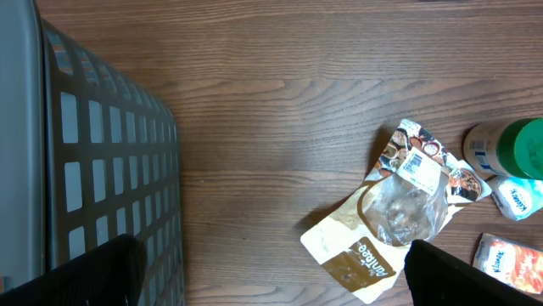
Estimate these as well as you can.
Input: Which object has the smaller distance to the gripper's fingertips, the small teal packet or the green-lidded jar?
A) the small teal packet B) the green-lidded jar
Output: B
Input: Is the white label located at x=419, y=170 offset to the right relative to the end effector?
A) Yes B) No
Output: A
